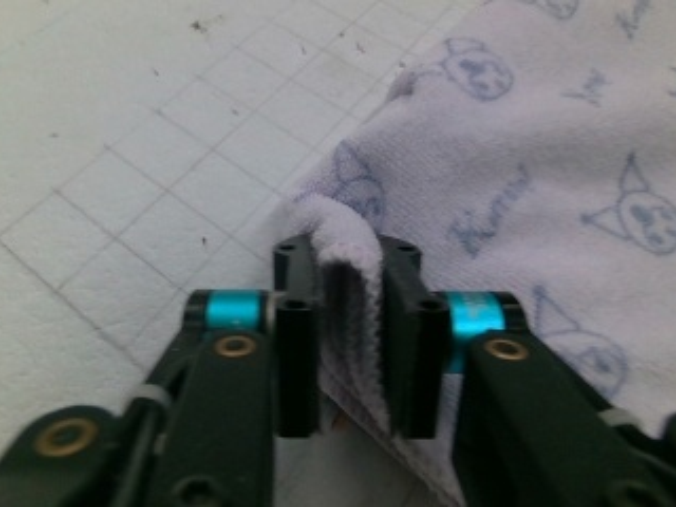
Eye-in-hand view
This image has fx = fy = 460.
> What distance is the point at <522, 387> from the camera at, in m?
0.064 m.
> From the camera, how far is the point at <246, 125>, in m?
The point at <246, 125> sits about 0.141 m away.
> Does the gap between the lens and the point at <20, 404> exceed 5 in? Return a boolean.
False
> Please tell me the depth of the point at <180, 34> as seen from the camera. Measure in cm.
Around 15.7 cm.
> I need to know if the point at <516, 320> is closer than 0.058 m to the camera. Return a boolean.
False
